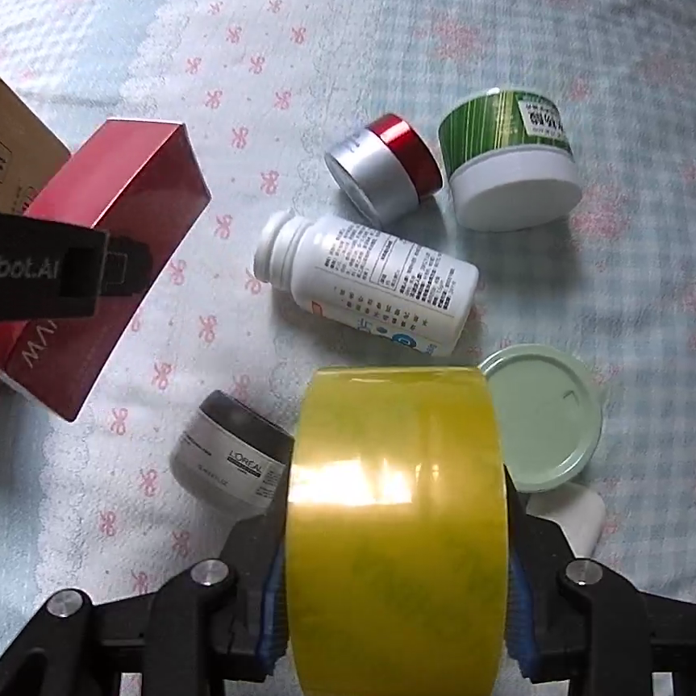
I need the width of the white bottle.
A) 4.7 cm
B) 9.5 cm
A
Please compare the cardboard box @ (132, 181) and the white bottle and say which is nearer to the camera.
A) the cardboard box
B) the white bottle
A
What length does the white bottle have?
A) 2.6 cm
B) 5.2 cm
C) 1.3 cm
D) 10.6 cm
D
